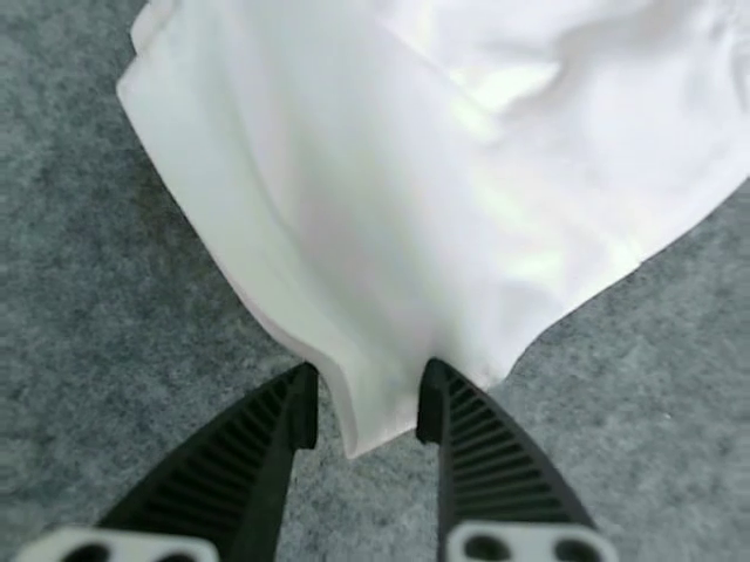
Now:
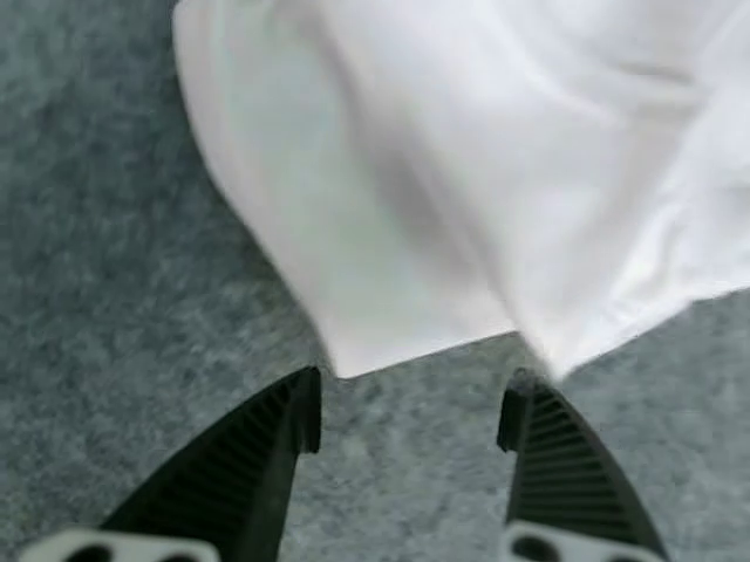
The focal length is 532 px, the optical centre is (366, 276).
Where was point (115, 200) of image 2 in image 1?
[130, 240]
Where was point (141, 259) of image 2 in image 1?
[171, 289]
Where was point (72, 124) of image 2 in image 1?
[70, 180]
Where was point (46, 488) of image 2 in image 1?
hidden
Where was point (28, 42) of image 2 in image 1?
[9, 117]
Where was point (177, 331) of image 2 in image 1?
[226, 349]
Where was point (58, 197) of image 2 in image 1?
[78, 253]
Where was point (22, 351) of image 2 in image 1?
[91, 408]
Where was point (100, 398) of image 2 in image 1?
[174, 435]
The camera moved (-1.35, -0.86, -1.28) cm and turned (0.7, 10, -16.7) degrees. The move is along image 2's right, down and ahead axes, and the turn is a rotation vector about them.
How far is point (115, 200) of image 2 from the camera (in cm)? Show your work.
In image 1: (130, 240)
Lens distortion: small
Without the rotation = (130, 240) rotated by (-0.7, -10, 16.7) degrees = (32, 156)
Parallax in x = 32 - 115 = -83 px
Pixels from centre = 32 - 366 = -334 px
Depth = (focal length * move right - pixels from centre * move ahead) / parallax = (532 * (-1.35) - (-334) * (-1.28)) / (-83) = (-718.2 - 427.52) / (-83) = -1145.72 / (-83) = 13.8 cm
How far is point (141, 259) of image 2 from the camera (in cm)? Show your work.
In image 1: (171, 289)
Lens distortion: small
Without the rotation = (171, 289) rotated by (-0.7, -10, 16.7) degrees = (63, 221)
Parallax in x = 63 - 141 = -78 px
Pixels from centre = 63 - 366 = -303 px
Depth = (focal length * move right - pixels from centre * move ahead) / parallax = (532 * (-1.35) - (-303) * (-1.28)) / (-78) = (-718.2 - 387.84) / (-78) = -1106.04 / (-78) = 14.2 cm
